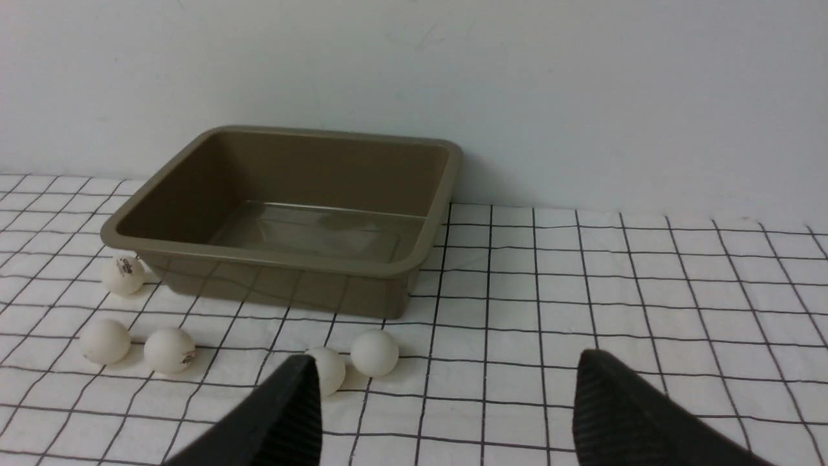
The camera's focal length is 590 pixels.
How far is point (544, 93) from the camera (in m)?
0.599
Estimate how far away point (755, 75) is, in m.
0.549
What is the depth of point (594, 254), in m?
0.615
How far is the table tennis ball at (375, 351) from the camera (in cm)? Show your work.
Real size ≈ 3.8 cm
Endpoints: (354, 366), (394, 340)
Size in the image = √((394 − 354)² + (366 − 340)²) = 48 px
Depth = focal length × real size / size in the image = 590 × 3.8 / 48 = 46.7 cm
